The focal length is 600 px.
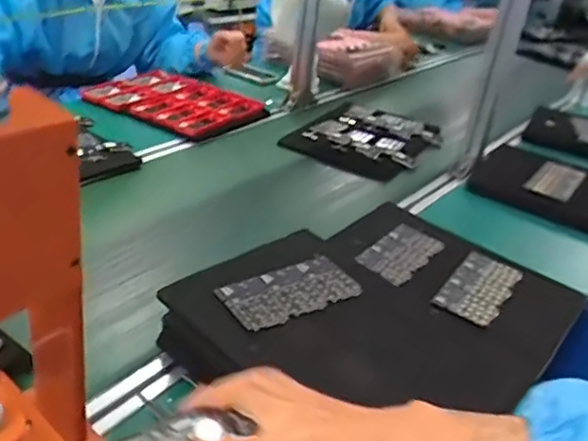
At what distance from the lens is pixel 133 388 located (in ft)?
2.136

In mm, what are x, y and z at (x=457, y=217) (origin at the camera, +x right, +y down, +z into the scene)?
(312, -6, 1153)

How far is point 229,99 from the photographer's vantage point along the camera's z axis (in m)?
1.230

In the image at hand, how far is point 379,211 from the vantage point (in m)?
0.999

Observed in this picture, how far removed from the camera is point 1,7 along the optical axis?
3.686 feet

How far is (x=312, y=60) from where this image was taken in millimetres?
1188

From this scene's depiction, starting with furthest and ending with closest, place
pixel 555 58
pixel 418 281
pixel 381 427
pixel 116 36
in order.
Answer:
pixel 555 58, pixel 116 36, pixel 418 281, pixel 381 427

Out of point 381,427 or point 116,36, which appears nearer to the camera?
point 381,427

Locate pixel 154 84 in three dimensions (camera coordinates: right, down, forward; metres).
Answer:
(-0.295, -0.288, 1.278)

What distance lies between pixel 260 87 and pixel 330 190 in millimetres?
371

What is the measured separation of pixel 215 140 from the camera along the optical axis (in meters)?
1.118

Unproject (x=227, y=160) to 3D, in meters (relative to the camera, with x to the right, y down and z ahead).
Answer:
(-0.126, -0.114, 1.148)

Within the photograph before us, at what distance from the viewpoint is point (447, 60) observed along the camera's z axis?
76.63 inches

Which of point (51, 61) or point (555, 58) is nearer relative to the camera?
point (51, 61)

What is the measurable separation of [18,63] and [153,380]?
0.876 meters

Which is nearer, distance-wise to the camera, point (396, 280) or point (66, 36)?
point (396, 280)

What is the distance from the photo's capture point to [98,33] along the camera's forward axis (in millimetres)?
1276

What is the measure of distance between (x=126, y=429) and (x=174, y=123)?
66.5cm

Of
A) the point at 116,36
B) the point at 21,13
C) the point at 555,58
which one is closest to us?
the point at 21,13

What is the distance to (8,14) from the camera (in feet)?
3.740

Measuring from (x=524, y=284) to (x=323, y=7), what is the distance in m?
0.747

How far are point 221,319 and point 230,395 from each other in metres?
0.213

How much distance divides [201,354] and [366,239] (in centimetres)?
48.4
